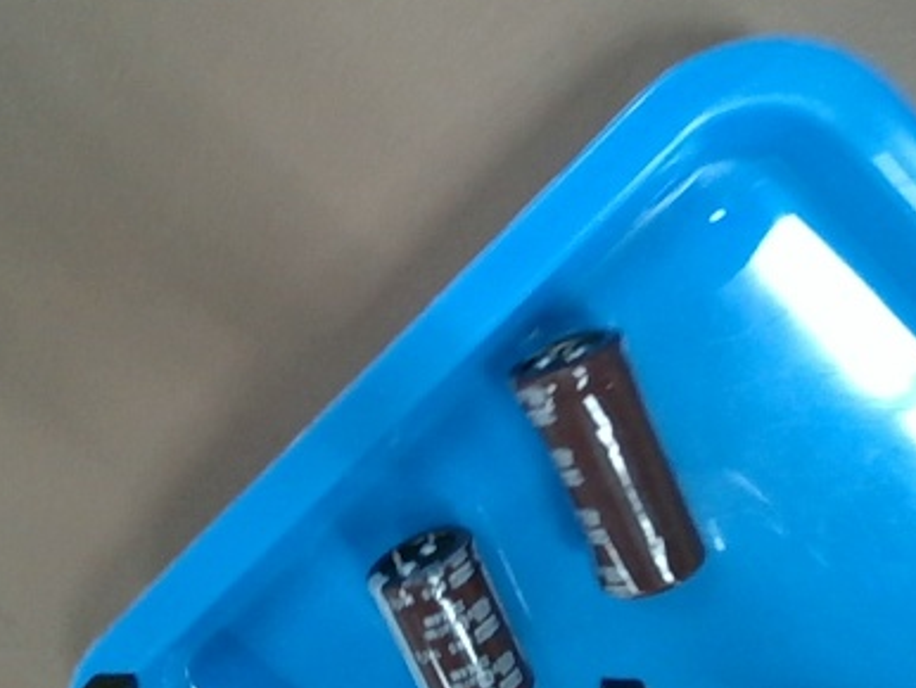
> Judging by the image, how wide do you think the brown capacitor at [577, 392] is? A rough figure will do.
23 mm
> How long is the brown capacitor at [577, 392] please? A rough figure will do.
64 mm
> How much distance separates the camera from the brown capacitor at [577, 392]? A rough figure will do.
210 mm
